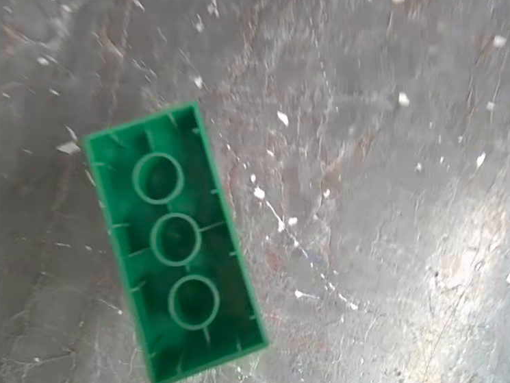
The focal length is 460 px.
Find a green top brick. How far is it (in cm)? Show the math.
Position in the image: (150, 159)
Opposite edges: (118, 261), (233, 227)
Span in the image = √((233 - 118)² + (261 - 227)²) = 120 px
True span ≈ 3.0 cm
Depth = focal length · true span / span in the image = 460 · 3.0 / 120 = 11.5 cm
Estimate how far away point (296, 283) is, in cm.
21.8
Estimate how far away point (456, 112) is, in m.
0.231
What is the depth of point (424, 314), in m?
0.219
